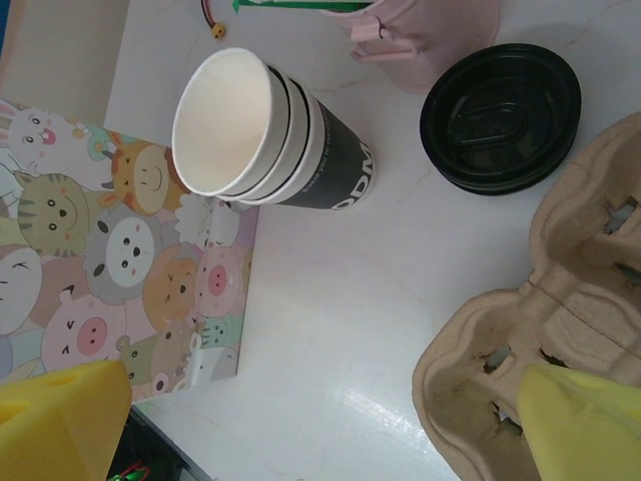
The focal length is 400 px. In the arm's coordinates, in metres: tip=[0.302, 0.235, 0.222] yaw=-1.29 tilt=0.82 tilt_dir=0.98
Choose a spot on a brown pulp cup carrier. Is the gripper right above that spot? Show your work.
Brown pulp cup carrier: pixel (573, 318)
Where the gripper would land: (481, 330)
Offset right in the image ≈ 0.045 m
Offset up in the image ≈ 0.010 m
Image right, in the arm's axes = (cos(yaw), sin(yaw)) = (cos(-1.29), sin(-1.29)) = (0.277, -0.961)
Image up, in the arm's axes = (-sin(yaw), cos(yaw)) = (0.961, 0.277)
Move = offset right * image right + offset up * image up = 0.045 * (0.277, -0.961) + 0.010 * (0.961, 0.277) = (0.022, -0.040) m
New position = tip + move = (0.302, 0.235) + (0.022, -0.040) = (0.324, 0.195) m
Length of the move = sqrt(0.022^2 + (-0.040)^2) = 0.046 m
Lined up (within 0.02 m)? 0.046 >= 0.02, so no
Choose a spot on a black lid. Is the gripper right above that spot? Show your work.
Black lid: pixel (499, 117)
Where the gripper would land: (481, 330)
Offset right in the image ≈ 0.011 m
Offset up in the image ≈ 0.133 m
Image right, in the arm's axes = (cos(yaw), sin(yaw)) = (cos(-1.29), sin(-1.29)) = (0.277, -0.961)
Image up, in the arm's axes = (-sin(yaw), cos(yaw)) = (0.961, 0.277)
Move = offset right * image right + offset up * image up = 0.011 * (0.277, -0.961) + 0.133 * (0.961, 0.277) = (0.131, 0.026) m
New position = tip + move = (0.302, 0.235) + (0.131, 0.026) = (0.433, 0.261) m
Length of the move = sqrt(0.131^2 + 0.026^2) = 0.134 m
Lined up (within 0.02 m)? 0.134 >= 0.02, so no
